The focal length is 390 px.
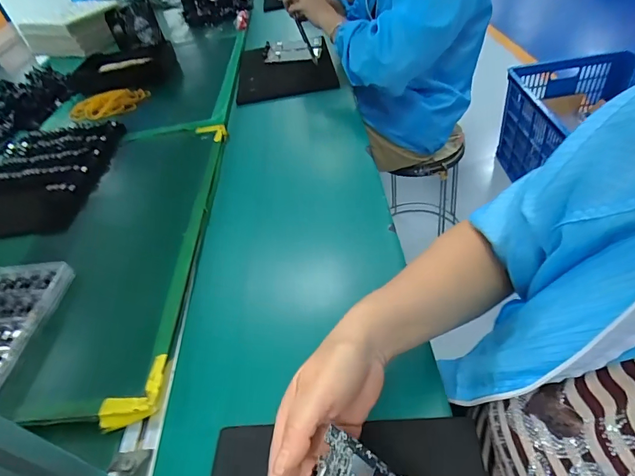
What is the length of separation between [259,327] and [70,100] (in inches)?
32.02

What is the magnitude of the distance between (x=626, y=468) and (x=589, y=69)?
1.62 m

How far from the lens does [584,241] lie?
250 millimetres

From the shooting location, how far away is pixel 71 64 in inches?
53.15

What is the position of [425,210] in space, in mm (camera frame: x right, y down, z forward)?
(442, -114, 1600)

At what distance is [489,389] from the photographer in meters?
0.31

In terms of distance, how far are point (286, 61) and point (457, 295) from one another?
0.88 m

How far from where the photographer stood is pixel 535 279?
0.33 metres

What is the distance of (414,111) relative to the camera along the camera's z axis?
94.3 cm

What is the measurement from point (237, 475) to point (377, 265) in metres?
0.87

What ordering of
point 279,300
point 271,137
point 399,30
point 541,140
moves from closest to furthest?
point 399,30 < point 271,137 < point 279,300 < point 541,140

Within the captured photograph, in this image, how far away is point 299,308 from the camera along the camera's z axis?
4.076 ft

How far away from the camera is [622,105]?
23.7 cm

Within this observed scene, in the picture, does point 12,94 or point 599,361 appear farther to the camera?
point 12,94

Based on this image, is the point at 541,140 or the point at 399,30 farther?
the point at 541,140

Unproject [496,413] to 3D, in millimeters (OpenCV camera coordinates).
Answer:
(134, 132, 292)

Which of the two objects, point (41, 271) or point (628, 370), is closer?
point (628, 370)

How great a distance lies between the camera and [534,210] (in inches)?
11.37

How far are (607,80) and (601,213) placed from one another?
157.9 cm

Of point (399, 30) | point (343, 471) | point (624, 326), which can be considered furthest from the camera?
point (399, 30)

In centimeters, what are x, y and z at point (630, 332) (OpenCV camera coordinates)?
(15.6, 4.7, 19.5)

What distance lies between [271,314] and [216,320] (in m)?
0.17

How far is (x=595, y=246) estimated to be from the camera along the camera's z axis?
0.25 meters
